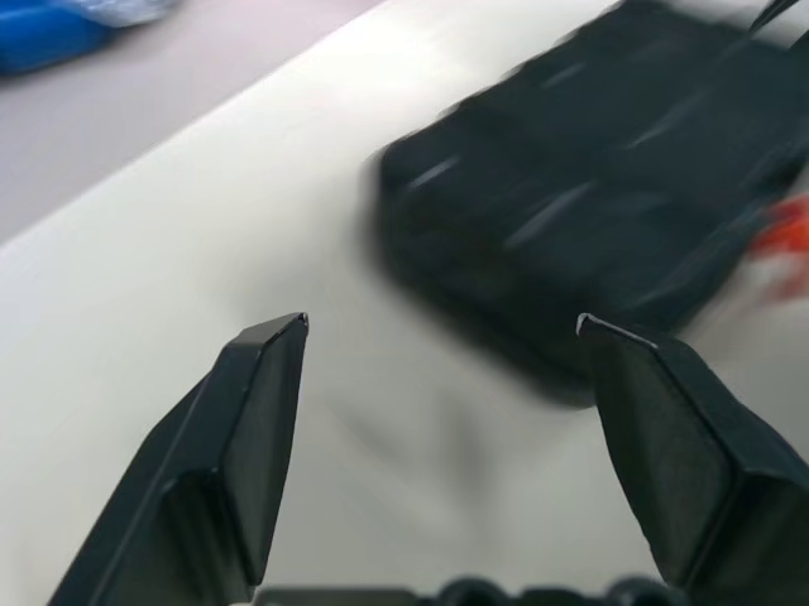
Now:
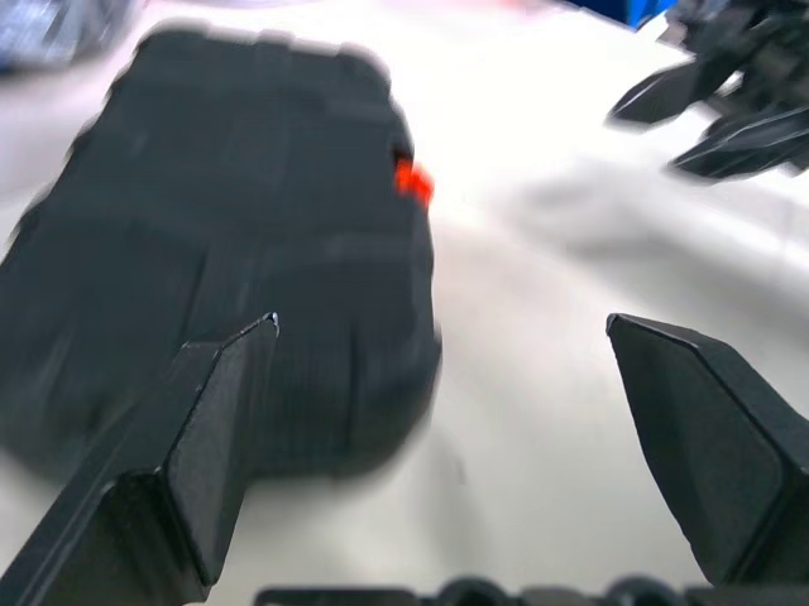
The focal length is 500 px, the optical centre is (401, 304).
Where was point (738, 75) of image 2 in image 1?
out of view
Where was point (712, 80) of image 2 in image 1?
out of view
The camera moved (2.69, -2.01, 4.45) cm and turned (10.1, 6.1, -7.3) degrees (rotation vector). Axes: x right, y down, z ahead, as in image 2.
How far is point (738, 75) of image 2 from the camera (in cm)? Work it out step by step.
Match in image 1: out of view, so can't triangulate
Depth ~ 24.5 cm
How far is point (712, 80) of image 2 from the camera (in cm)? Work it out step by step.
Match in image 1: out of view, so can't triangulate
Depth ~ 24.2 cm
